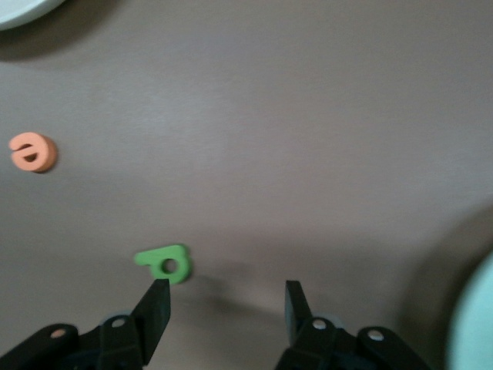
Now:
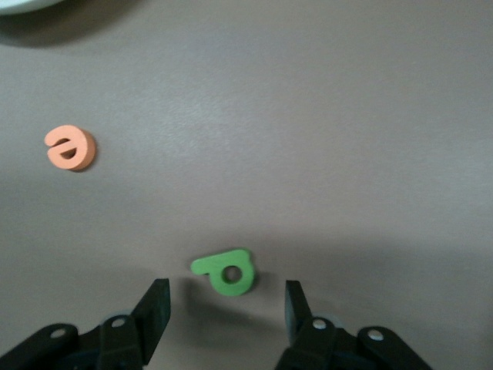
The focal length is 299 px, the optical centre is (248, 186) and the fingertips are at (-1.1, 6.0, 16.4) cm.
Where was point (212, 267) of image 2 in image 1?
[152, 259]
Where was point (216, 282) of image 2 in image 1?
[155, 272]
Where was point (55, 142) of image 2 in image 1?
[18, 147]
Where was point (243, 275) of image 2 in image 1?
[179, 267]
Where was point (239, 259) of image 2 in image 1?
[175, 253]
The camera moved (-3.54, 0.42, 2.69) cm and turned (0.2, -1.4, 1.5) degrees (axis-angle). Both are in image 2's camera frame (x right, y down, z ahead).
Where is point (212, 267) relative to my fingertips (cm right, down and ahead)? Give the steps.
In image 1: (152, 259)
Lens distortion: small
With the camera's turn undone = (152, 259) rotated by (-0.2, 1.4, -1.5) degrees = (162, 262)
Disparity in x = 162 - 212 = -50 px
Pixels from centre = 162 - 248 = -86 px
Depth = (focal length * move right - pixels from centre * move ahead) / disparity = (299 * (-3.54) - (-86) * 2.69) / (-50) = (-1058.46 - (-231.34)) / (-50) = -827.12 / (-50) = 16.5 cm
Right of the camera = (x - centre x) * depth / focal length = (212 - 248) * 16.5 / 299 = -2.0 cm
Down from the camera = (y - centre y) * depth / focal length = (267 - 186) * 16.5 / 299 = 4.5 cm
From the fingertips = (right, down, depth) - fingertips = (-2.0, 4.5, 16.5) - (-1.1, 6.0, 16.4) = (-0.9, -1.5, 0.1) cm
Is that point where the fingertips would close? maybe
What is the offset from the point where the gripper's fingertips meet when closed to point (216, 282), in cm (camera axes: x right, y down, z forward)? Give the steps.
In image 1: (155, 272)
Lens distortion: small
With the camera's turn undone = (155, 272) rotated by (-0.2, 1.4, -1.5) degrees = (165, 275)
Disparity in x = 165 - 216 = -51 px
Pixels from centre = 165 - 248 = -83 px
Depth = (focal length * move right - pixels from centre * move ahead) / disparity = (299 * (-3.54) - (-83) * 2.69) / (-51) = (-1058.46 - (-223.27)) / (-51) = -835.19 / (-51) = 16.4 cm
Right of the camera = (x - centre x) * depth / focal length = (216 - 248) * 16.4 / 299 = -1.8 cm
Down from the camera = (y - centre y) * depth / focal length = (282 - 186) * 16.4 / 299 = 5.3 cm
From the fingertips = (right, down, depth) - fingertips = (-1.8, 5.3, 16.4) - (-1.1, 6.0, 16.4) = (-0.7, -0.7, 0.0) cm
Is that point where the fingertips would close? yes
